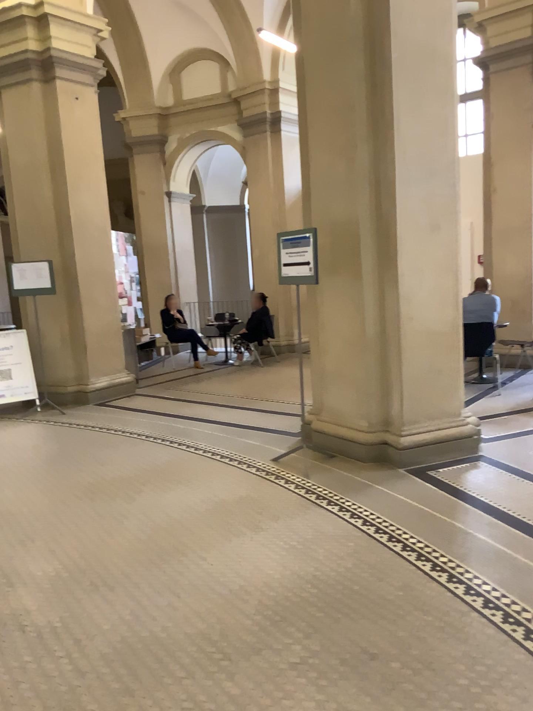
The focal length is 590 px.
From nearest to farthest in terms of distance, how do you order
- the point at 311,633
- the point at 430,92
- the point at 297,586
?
the point at 311,633 → the point at 297,586 → the point at 430,92

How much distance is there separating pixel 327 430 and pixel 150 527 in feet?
5.74

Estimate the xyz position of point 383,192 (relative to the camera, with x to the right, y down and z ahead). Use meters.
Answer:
(0.85, -1.19, 4.33)

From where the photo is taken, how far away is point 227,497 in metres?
4.03

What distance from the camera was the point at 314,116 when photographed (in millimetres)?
4613

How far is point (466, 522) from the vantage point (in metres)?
3.40

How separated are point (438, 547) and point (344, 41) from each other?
3575 millimetres

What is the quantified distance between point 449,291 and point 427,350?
1.61 ft

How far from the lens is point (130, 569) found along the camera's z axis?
3121 mm

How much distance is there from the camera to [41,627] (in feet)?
8.69

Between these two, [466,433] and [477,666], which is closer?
[477,666]

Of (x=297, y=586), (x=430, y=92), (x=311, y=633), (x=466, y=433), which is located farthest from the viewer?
(x=466, y=433)

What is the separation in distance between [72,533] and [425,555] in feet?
6.86

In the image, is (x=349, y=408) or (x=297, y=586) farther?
(x=349, y=408)

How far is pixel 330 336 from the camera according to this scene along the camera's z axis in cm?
461

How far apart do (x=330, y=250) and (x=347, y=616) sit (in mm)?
2734

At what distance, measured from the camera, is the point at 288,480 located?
4.27 metres

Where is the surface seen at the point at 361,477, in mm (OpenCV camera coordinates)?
(674, 898, 4258)

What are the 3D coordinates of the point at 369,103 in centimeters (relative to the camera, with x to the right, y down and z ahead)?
(74, -183, 431)

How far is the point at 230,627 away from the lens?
255 centimetres

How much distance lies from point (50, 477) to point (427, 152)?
149 inches

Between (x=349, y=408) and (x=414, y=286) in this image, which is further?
(x=349, y=408)

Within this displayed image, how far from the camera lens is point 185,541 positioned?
3.40 metres
